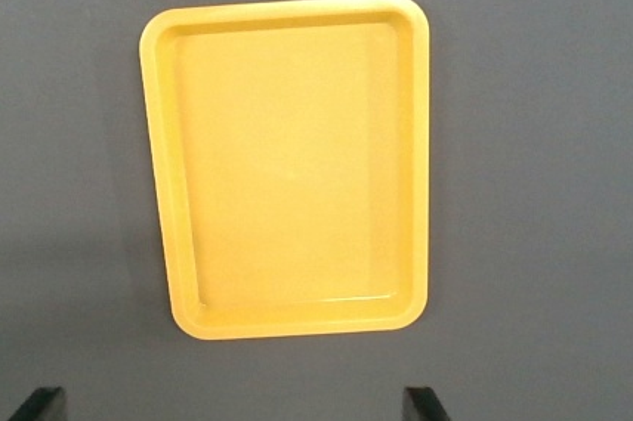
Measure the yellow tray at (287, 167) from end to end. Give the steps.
Physical size ~ 33.1 cm
Opposite edges: (281, 2), (302, 334)
Apparent size = sqrt((302 - 281)**2 + (334 - 2)**2) = 333 px
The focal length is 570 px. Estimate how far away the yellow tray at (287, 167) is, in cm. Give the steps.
Distance = focal length * physical size / apparent size = 570 * 33.1 / 333 = 56.7 cm
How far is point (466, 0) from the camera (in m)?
0.534
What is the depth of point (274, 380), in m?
0.646
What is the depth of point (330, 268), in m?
0.608
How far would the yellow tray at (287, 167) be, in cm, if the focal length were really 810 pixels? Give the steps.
Distance = focal length * physical size / apparent size = 810 * 33.1 / 333 = 80.5 cm
